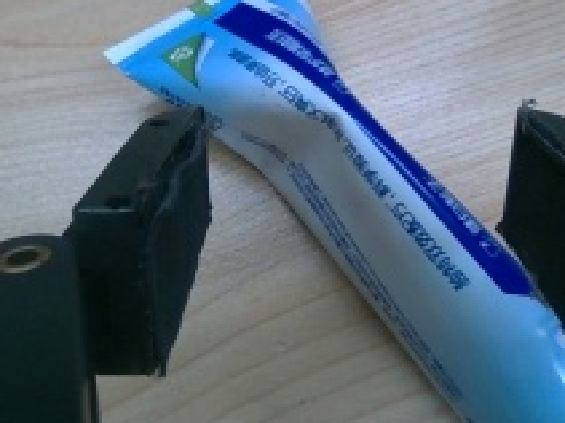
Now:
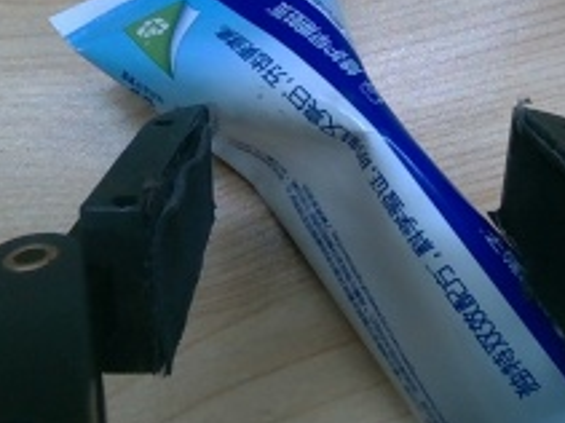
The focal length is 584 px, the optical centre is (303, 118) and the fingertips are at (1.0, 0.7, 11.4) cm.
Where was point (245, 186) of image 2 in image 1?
[254, 172]
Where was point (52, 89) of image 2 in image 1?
[103, 109]
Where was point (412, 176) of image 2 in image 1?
[382, 153]
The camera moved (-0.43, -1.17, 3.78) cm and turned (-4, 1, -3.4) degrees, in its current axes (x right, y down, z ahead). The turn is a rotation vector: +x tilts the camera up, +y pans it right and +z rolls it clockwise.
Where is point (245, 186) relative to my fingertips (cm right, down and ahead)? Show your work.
Match in image 1: (254, 172)
Lens distortion: small
Without the rotation = (254, 172) rotated by (4, -1, 3.4) degrees = (242, 128)
Parallax in y = 128 - 186 = -58 px
Pixels from centre = 128 - 118 = 10 px
Depth = (focal length * move down - pixels from centre * move ahead) / parallax = (584 * (-1.17) - 10 * 3.78) / (-58) = (-683.28 - 37.8) / (-58) = -721.08 / (-58) = 12.4 cm
Right of the camera = (x - centre x) * depth / focal length = (245 - 303) * 12.4 / 584 = -1.2 cm
Down from the camera = (y - centre y) * depth / focal length = (186 - 118) * 12.4 / 584 = 1.4 cm
Offset = (right, down, depth) - fingertips = (-1.2, 1.4, 12.4) - (1.0, 0.7, 11.4) = (-2.2, 0.7, 1.0) cm
If I closed now, would that point be between the fingertips? maybe
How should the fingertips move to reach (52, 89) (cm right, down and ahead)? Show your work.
Match in image 1: (103, 109)
Lens distortion: small
Without the rotation = (103, 109) rotated by (4, -1, 3.4) degrees = (93, 56)
Parallax in x = 93 - 52 = 41 px
Pixels from centre = 93 - 303 = -210 px
Depth = (focal length * move right - pixels from centre * move ahead) / parallax = (584 * (-0.43) - (-210) * 3.78) / 41 = (-251.12 - (-793.8)) / 41 = 542.68 / 41 = 13.2 cm
Right of the camera = (x - centre x) * depth / focal length = (52 - 303) * 13.2 / 584 = -5.7 cm
Down from the camera = (y - centre y) * depth / focal length = (89 - 118) * 13.2 / 584 = -0.7 cm
Offset = (right, down, depth) - fingertips = (-5.7, -0.7, 13.2) - (1.0, 0.7, 11.4) = (-6.7, -1.4, 1.8) cm
If I closed now, would that point be between the fingertips? no
